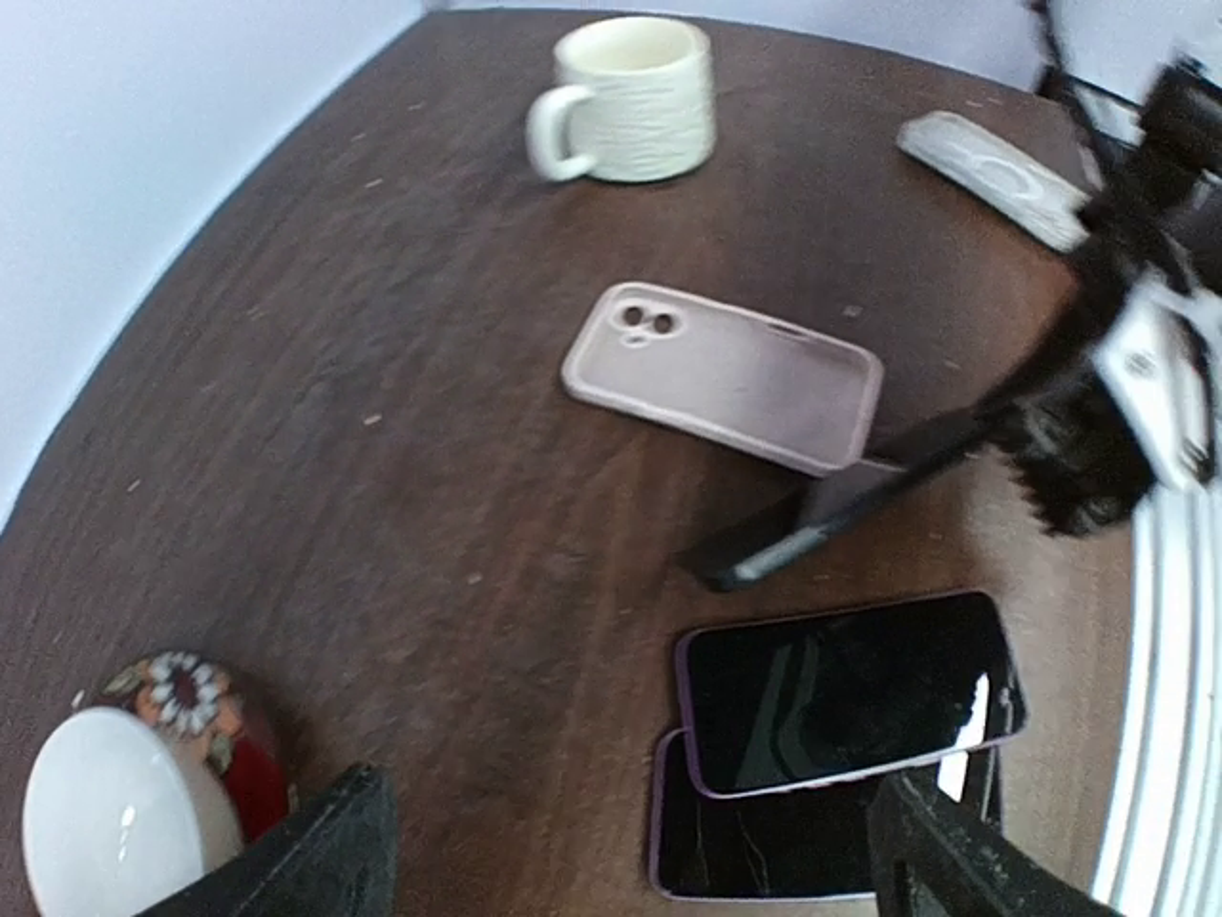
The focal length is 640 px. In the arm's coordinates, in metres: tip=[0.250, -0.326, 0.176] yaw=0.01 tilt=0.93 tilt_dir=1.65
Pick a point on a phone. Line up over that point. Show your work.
Phone: at (841, 679)
Spot straight below the gripper: (670, 805)
Gap right in the picture ≈ 0.070 m
Gap up in the picture ≈ 0.048 m
Picture right, in the arm's axes = (cos(yaw), sin(yaw)) = (cos(0.01), sin(0.01)) = (1.000, 0.010)
Picture up, in the arm's axes = (-sin(yaw), cos(yaw)) = (-0.010, 1.000)
Move = gap right × picture right + gap up × picture up = 0.070 × (1.000, 0.010) + 0.048 × (-0.010, 1.000) = (0.070, 0.049) m
New position = tip + move = (0.250, -0.326) + (0.070, 0.049) = (0.320, -0.277) m
Length of the move = √(0.070² + 0.049²) = 0.085 m
Already lined up (within 0.02 m)? 0.085 ≥ 0.02, so no
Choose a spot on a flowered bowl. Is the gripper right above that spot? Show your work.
Flowered bowl: at (115, 803)
Spot straight below the gripper: (670, 805)
Gap right in the picture ≈ -0.249 m
Gap up in the picture ≈ -0.032 m
Picture right, in the arm's axes = (cos(yaw), sin(yaw)) = (cos(0.01), sin(0.01)) = (1.000, 0.010)
Picture up, in the arm's axes = (-sin(yaw), cos(yaw)) = (-0.010, 1.000)
Move = gap right × picture right + gap up × picture up = -0.249 × (1.000, 0.010) + (-0.032) × (-0.010, 1.000) = (-0.249, -0.034) m
New position = tip + move = (0.250, -0.326) + (-0.249, -0.034) = (0.001, -0.360) m
Length of the move = √((-0.249)² + (-0.034)²) = 0.251 m
Lined up (within 0.02 m)? 0.251 ≥ 0.02, so no
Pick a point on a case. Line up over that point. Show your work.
Case: at (726, 373)
Spot straight below the gripper: (670, 805)
Gap right in the picture ≈ 0.033 m
Gap up in the picture ≈ 0.205 m
Picture right, in the arm's axes = (cos(yaw), sin(yaw)) = (cos(0.01), sin(0.01)) = (1.000, 0.010)
Picture up, in the arm's axes = (-sin(yaw), cos(yaw)) = (-0.010, 1.000)
Move = gap right × picture right + gap up × picture up = 0.033 × (1.000, 0.010) + 0.205 × (-0.010, 1.000) = (0.031, 0.205) m
New position = tip + move = (0.250, -0.326) + (0.031, 0.205) = (0.281, -0.121) m
Length of the move = √(0.031² + 0.205²) = 0.207 m
Already lined up (within 0.02 m)? 0.207 ≥ 0.02, so no
